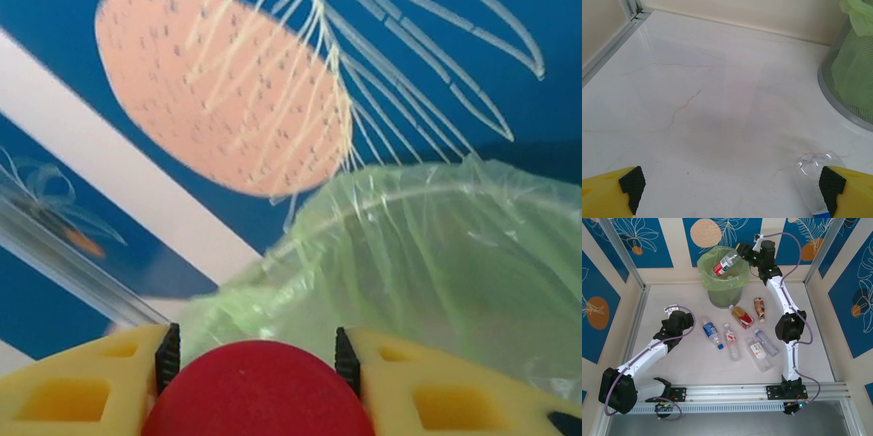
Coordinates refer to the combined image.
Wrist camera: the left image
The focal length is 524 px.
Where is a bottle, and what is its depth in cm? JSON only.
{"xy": [258, 426], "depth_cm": 6.9}
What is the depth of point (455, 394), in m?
0.07
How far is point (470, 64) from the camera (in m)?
0.21
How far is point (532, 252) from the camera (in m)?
0.22
